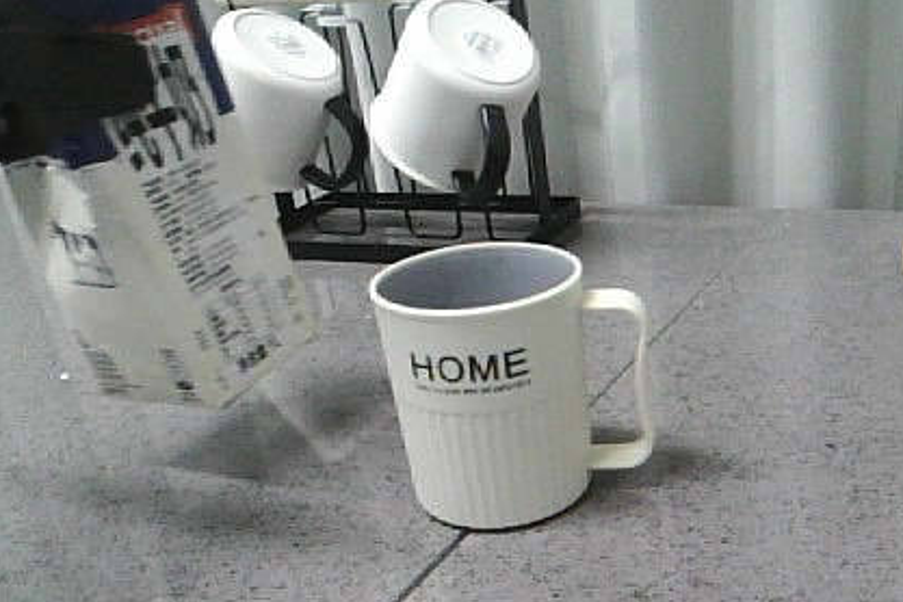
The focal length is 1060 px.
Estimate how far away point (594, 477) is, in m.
0.47
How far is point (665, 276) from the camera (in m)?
0.68
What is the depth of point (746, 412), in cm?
50.9
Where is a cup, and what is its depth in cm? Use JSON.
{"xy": [479, 321], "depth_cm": 38.3}
